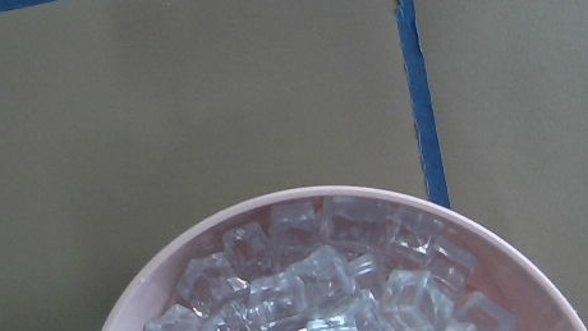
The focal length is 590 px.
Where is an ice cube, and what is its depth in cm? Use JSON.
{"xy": [417, 308], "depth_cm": 24.6}
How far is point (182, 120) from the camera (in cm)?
32.7
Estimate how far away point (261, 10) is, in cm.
32.1
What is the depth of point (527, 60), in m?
0.305
